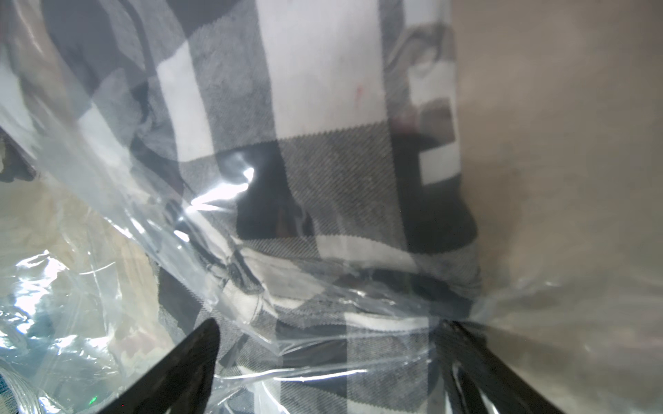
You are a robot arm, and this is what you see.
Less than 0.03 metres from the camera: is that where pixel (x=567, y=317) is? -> no
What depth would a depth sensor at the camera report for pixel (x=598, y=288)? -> 0.072 metres
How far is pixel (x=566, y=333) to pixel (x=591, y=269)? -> 0.023 metres
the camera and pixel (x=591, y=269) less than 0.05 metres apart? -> no
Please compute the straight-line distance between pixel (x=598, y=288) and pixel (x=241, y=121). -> 0.125 metres
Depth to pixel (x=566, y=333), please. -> 0.079 metres
